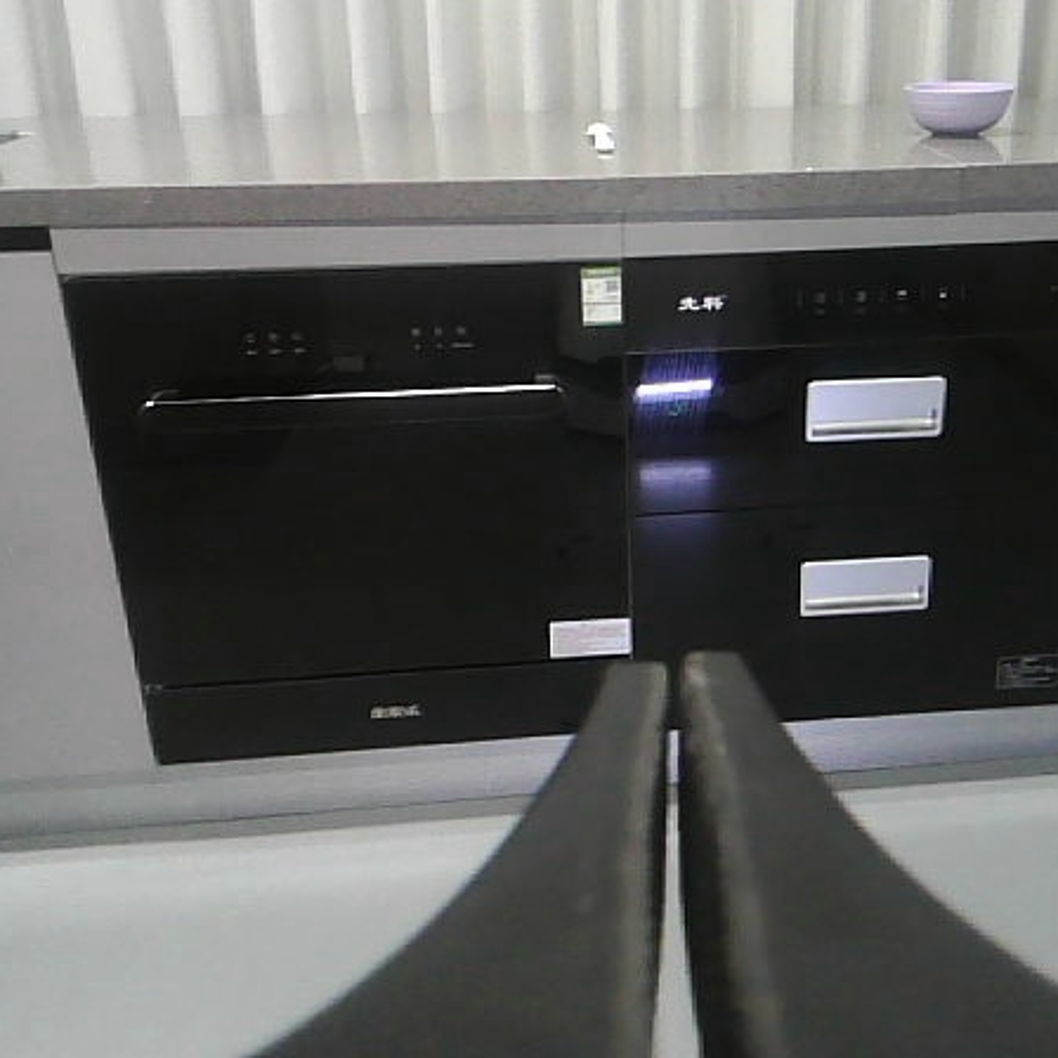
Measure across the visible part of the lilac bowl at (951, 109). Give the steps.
True size: about 11.6 cm
Endpoints: (910, 109), (1007, 109)
Apparent size = 1007 - 910 = 97 px
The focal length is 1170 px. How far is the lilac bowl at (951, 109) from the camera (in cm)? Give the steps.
Distance from the camera = focal length * true size / apparent size = 1170 * 11.6 / 97 = 139.9 cm
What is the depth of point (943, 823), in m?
1.50
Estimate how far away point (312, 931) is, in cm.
135.2
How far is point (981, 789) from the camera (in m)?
1.56
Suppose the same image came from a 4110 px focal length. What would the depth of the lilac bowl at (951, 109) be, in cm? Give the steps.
Distance from the camera = focal length * true size / apparent size = 4110 * 11.6 / 97 = 491.5 cm
